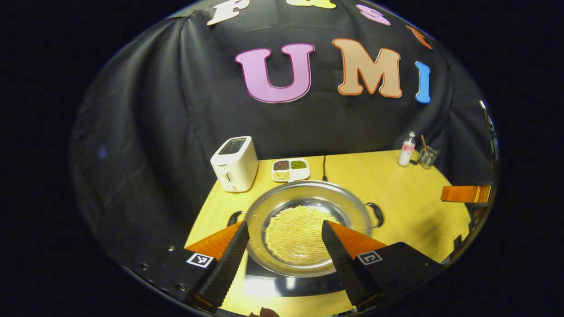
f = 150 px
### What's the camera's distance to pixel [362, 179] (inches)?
20.5 in.

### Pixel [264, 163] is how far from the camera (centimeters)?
68.7 cm.

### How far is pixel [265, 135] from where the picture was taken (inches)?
25.3 in.

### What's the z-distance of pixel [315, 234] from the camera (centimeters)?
31.1 cm.

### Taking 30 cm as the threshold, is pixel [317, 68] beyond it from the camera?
Yes.

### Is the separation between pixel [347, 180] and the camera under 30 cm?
No.

